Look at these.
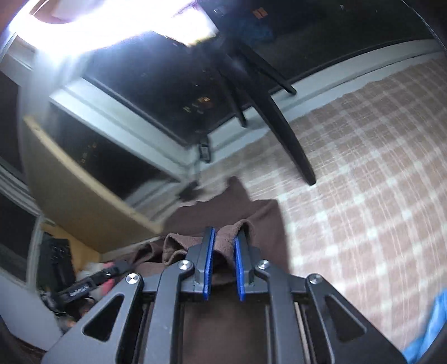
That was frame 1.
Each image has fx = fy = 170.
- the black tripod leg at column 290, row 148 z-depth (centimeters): 16.2
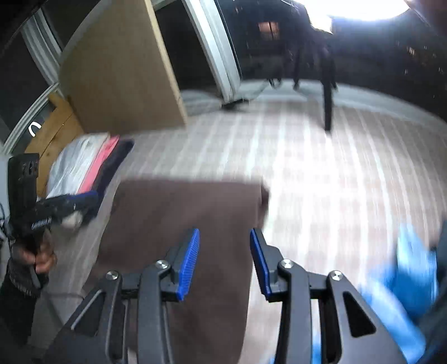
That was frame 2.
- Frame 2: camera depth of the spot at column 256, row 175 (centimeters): 15.6
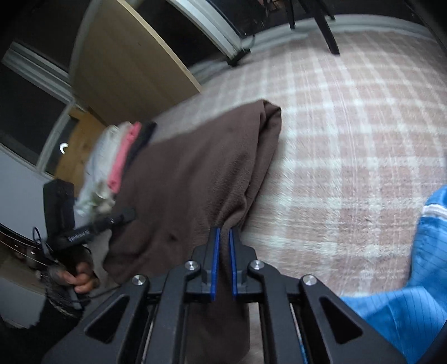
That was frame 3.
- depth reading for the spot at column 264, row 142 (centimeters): 15.6
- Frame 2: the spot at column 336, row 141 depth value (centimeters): 14.8
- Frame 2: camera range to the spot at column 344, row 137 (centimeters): 14.6
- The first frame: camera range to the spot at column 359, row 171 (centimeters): 15.0
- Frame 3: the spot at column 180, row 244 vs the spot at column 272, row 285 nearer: spot at column 272, row 285
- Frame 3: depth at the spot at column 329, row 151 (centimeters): 15.8
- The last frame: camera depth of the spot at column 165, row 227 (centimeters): 16.4
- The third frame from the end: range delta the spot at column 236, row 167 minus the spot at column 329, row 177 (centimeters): 10.3
